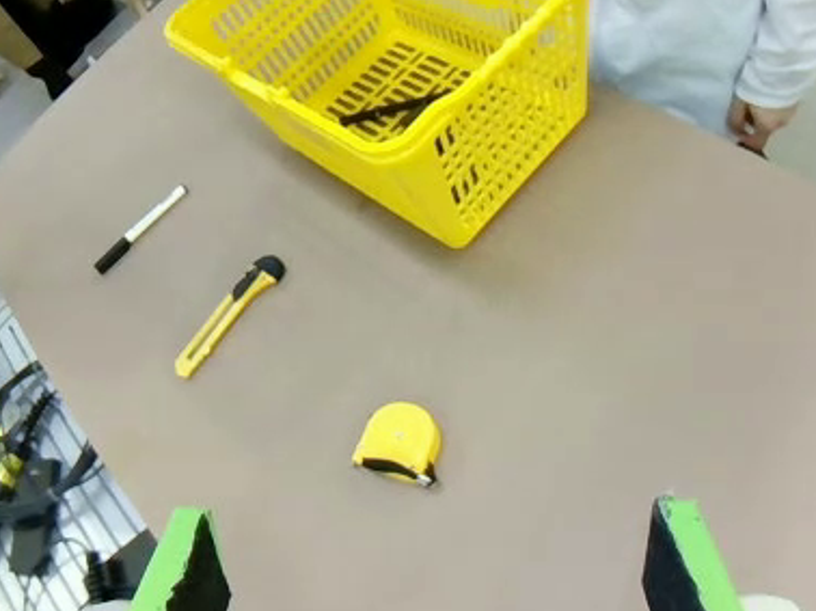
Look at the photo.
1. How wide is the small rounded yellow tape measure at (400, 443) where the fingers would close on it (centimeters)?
Close to 6.1 centimeters.
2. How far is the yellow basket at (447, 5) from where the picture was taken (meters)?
Close to 0.767 meters.
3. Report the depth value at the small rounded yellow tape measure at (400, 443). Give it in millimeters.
It's about 587 millimeters away.
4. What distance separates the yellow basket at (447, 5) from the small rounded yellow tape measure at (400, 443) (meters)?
Somewhere around 0.441 meters.
